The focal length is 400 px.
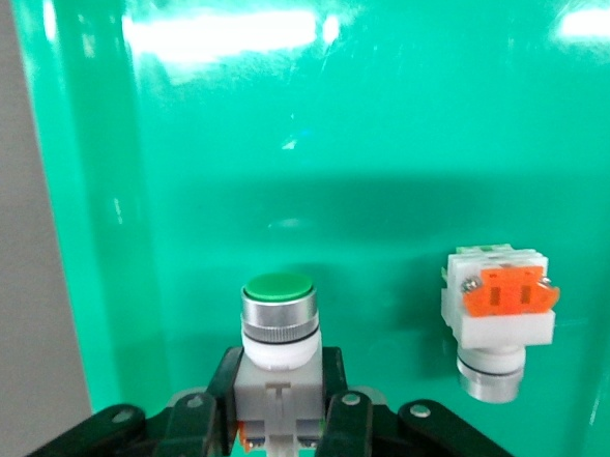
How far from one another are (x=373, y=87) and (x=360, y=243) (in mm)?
66

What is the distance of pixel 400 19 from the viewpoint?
0.156m

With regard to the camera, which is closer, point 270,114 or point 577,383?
point 270,114

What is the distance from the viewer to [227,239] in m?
0.182

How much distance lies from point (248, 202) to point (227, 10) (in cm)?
7.6

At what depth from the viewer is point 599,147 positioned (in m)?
0.165

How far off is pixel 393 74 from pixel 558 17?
0.216 feet

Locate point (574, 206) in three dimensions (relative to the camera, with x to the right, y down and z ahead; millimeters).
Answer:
(117, -9, 172)

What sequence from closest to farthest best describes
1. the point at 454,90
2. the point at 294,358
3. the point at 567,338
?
the point at 294,358 → the point at 454,90 → the point at 567,338

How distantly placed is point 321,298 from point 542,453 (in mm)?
146

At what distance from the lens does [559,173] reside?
0.169 m

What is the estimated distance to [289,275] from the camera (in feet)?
0.493

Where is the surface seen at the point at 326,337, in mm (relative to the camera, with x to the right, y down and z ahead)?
(11, 53, 193)

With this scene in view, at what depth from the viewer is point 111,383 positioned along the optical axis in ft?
0.572

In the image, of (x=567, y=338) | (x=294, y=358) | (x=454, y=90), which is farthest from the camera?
(x=567, y=338)

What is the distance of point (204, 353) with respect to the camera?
19.8 cm

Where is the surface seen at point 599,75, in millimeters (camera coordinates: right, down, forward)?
(117, -61, 158)

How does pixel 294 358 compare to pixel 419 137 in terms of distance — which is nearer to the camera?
pixel 294 358

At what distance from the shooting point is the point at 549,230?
17.6 centimetres

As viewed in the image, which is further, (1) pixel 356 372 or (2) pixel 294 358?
(1) pixel 356 372

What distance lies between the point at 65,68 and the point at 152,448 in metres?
0.127

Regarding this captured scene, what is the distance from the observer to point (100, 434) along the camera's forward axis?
102 mm

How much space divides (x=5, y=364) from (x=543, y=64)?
11.21 inches
